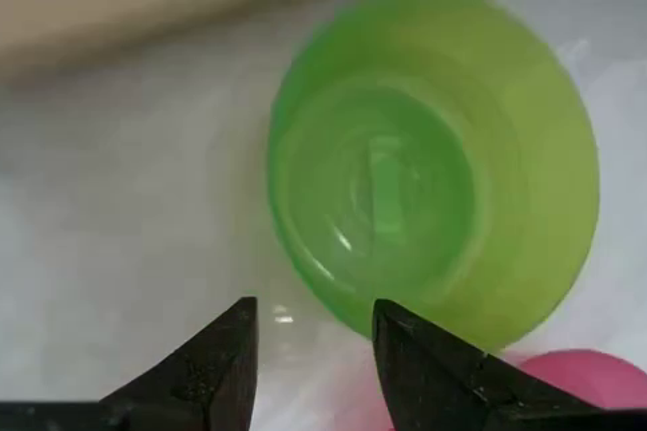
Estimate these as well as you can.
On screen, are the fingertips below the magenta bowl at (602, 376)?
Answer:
No.
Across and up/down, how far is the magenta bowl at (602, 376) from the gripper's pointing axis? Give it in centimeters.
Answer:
Right: 14.4 centimeters and down: 7.3 centimeters.
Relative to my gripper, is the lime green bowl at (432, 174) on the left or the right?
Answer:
Right.
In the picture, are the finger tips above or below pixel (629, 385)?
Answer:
Above.
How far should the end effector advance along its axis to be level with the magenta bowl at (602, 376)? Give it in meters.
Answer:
0.070 meters.
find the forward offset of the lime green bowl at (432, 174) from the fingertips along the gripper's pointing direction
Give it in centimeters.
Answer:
9.2 centimeters.
